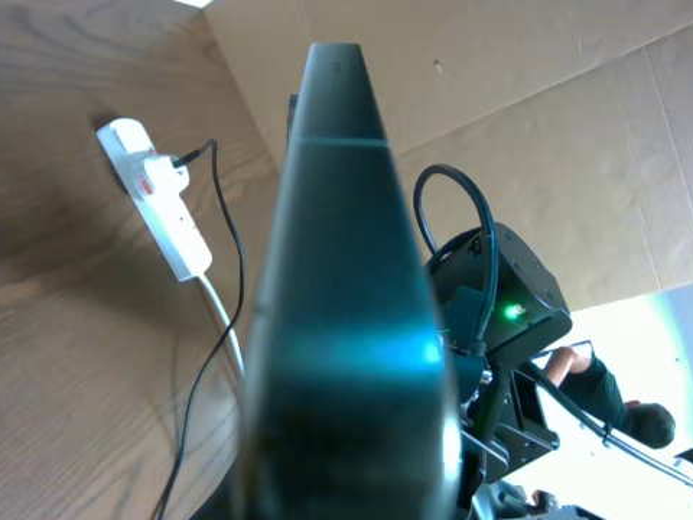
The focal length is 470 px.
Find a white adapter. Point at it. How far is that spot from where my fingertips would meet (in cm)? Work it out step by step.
Where the fingertips would meet: at (316, 426), depth ≈ 9.5 cm
White adapter: at (155, 181), depth ≈ 52.8 cm
Ahead = object depth - fingertip depth = 52.8 - 9.5 = 43.3 cm
Right of the fingertips ≈ -18.6 cm
Down from the fingertips ≈ -12.3 cm
Distance = √(ahead² + right² + down²) = √(43.3² + (-18.6)² + (-12.3)²) = 48.7 cm
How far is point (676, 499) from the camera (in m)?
0.325
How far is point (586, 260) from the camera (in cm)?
83.7
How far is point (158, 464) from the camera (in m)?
0.468
